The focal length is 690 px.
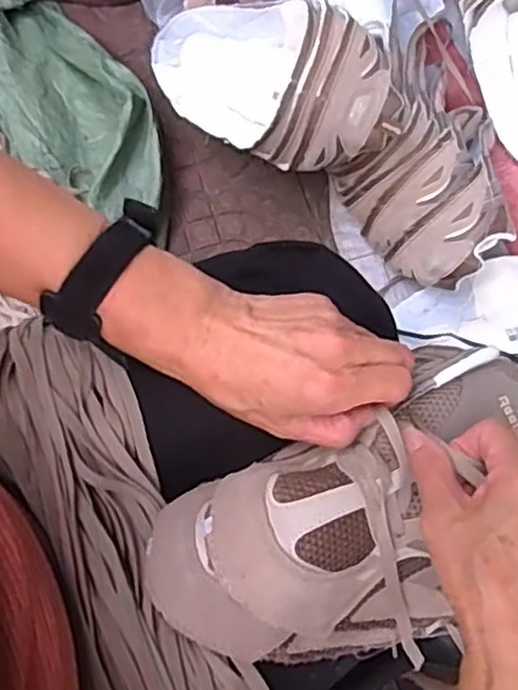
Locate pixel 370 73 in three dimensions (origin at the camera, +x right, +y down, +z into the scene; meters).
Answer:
(0.117, -0.283, 0.687)

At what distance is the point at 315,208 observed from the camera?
0.896 m

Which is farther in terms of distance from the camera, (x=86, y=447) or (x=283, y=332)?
(x=86, y=447)

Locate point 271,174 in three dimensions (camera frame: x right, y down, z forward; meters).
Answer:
(0.019, -0.230, 0.909)

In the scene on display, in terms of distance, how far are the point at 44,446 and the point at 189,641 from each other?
0.136 metres

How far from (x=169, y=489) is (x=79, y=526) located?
0.183ft

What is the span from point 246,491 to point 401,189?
468 millimetres

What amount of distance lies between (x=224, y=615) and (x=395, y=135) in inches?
20.91

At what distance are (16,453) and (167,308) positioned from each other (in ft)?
0.436

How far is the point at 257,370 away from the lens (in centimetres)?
36.5

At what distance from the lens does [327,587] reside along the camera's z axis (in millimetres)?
371

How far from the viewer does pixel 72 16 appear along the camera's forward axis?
1.008 meters

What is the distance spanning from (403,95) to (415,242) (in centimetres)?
16.1

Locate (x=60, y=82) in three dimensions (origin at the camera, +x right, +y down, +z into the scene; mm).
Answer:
(-268, -361, 943)

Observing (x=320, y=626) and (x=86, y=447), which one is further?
(x=86, y=447)

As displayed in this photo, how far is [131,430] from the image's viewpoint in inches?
17.21

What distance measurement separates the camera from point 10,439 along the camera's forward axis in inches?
16.54

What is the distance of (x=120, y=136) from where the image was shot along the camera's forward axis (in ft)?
2.813

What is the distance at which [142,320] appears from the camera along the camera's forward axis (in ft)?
1.183

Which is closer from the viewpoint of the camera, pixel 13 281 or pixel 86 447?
pixel 13 281

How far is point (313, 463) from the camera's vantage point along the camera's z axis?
0.411 m
